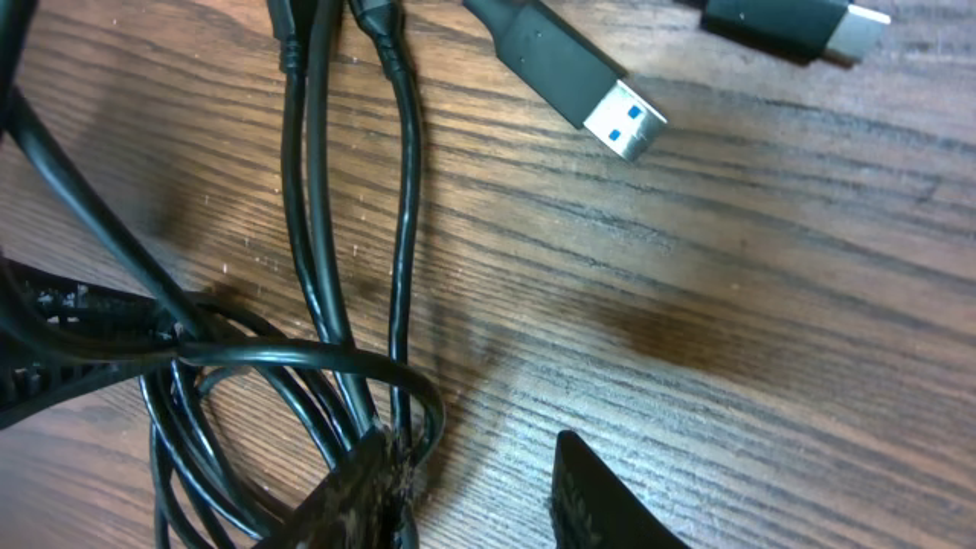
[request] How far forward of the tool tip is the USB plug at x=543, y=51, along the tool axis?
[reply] Around 0.046 meters to go.
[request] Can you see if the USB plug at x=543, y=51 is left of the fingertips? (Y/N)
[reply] N
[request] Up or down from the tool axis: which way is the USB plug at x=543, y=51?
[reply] The gripper should go up.
